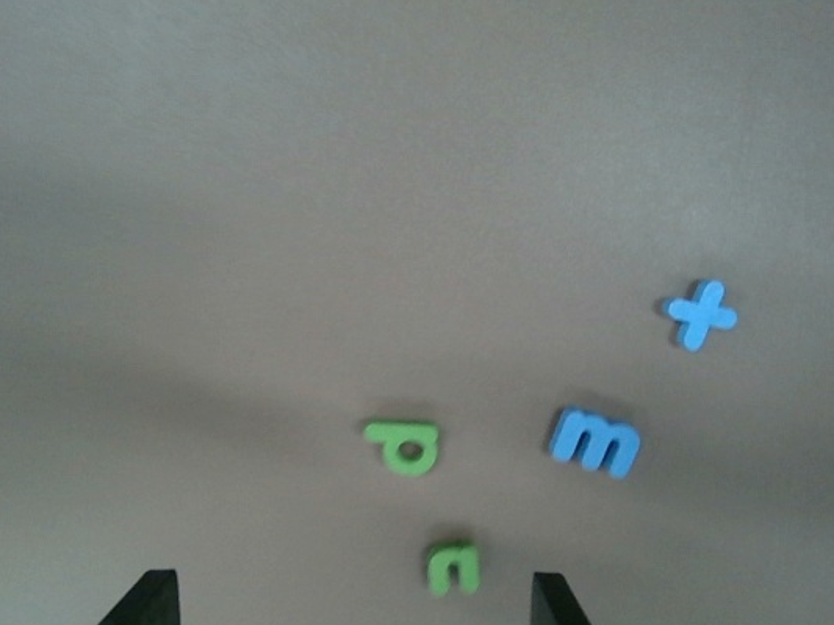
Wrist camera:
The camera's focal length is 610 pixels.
What forward distance along the approach axis separates the fingertips from the small green letter at (x=396, y=437), in centimeters? Round it.
11
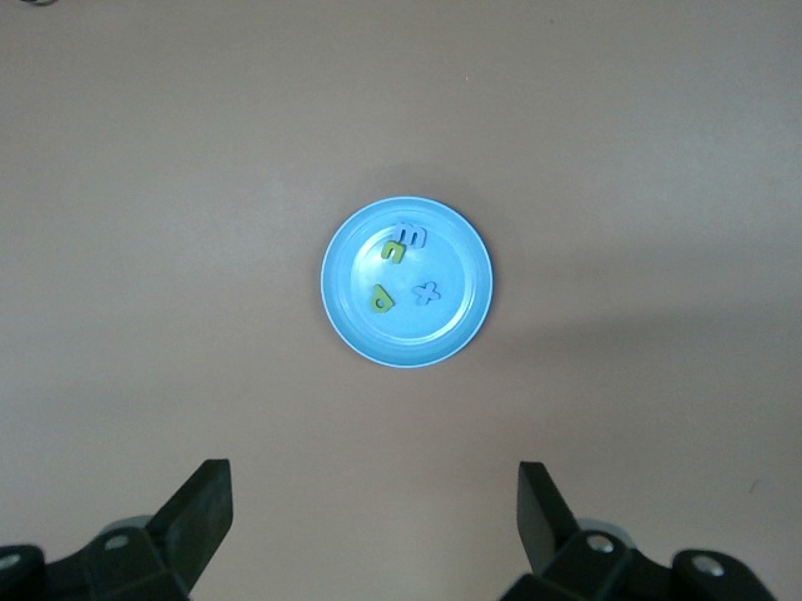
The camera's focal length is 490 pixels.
What forward distance along the approach axis separates the fingertips from the blue plate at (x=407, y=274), in centimeters? Round it.
43
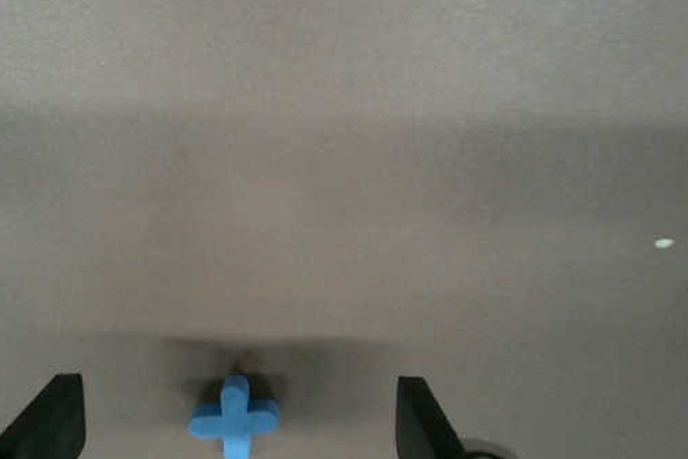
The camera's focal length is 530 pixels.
What forward distance along the approach axis separates the fingertips from the small blue cross-shaped letter, in centimeters? Round it.
1
